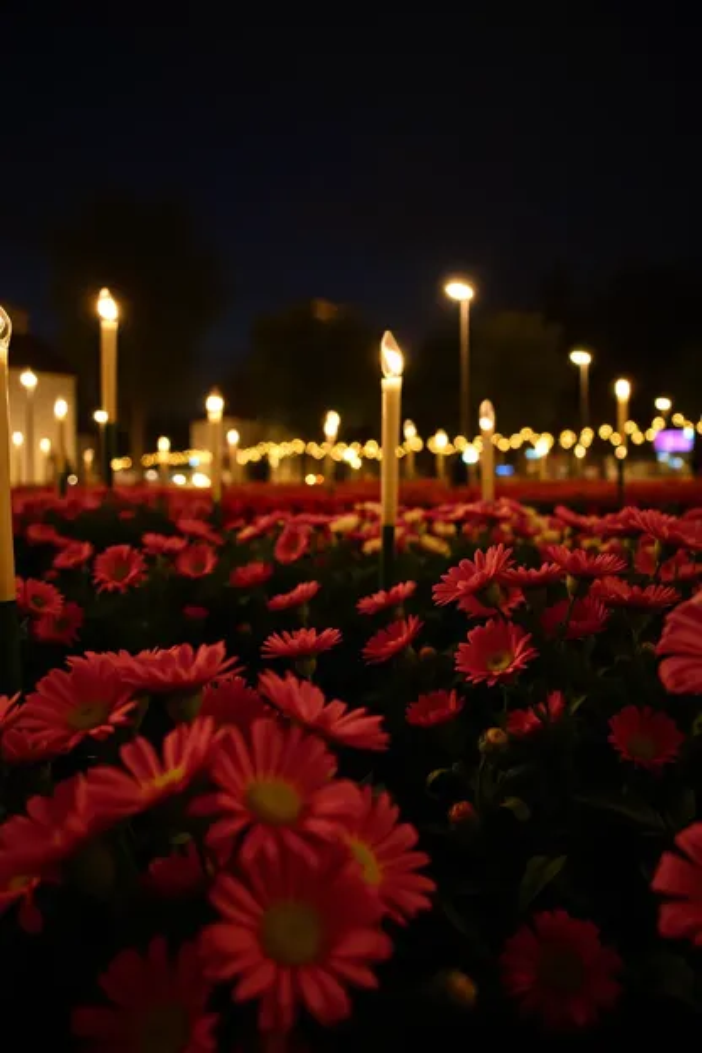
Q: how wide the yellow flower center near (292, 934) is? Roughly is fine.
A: I'd put it at 2cm.
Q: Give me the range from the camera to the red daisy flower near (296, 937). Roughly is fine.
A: About 49cm from the camera.
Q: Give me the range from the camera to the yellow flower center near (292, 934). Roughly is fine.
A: Somewhere near 50cm.
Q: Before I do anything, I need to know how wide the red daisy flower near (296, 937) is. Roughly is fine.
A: Something like 6cm.
